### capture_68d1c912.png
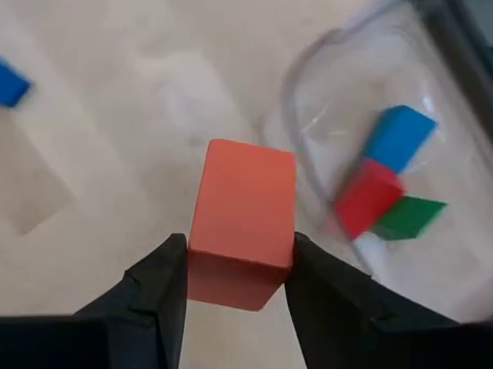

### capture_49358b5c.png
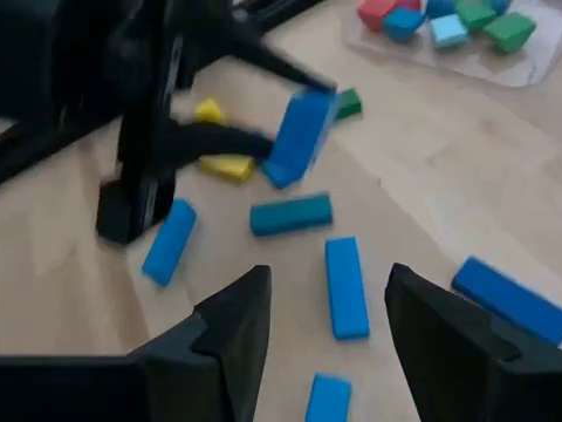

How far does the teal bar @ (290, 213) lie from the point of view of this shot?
It's about 33cm away.
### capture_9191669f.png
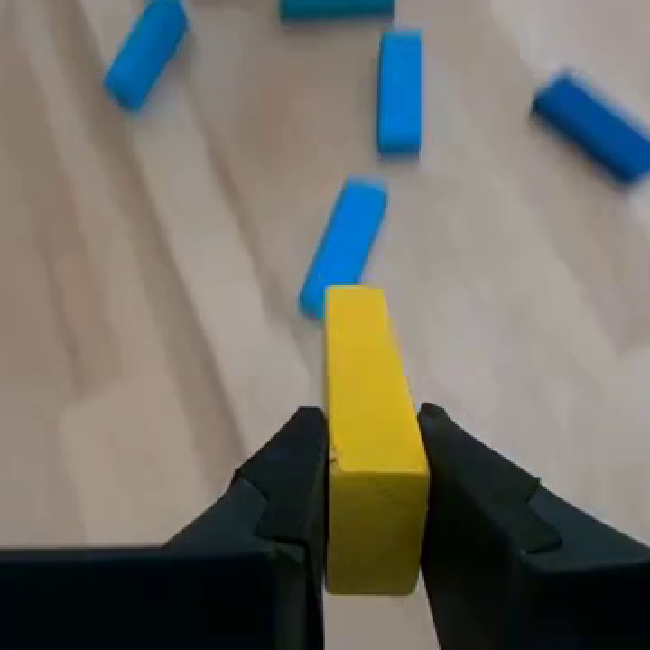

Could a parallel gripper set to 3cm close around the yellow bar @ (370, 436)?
Yes.
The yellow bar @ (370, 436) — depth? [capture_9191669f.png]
It's 9cm away.
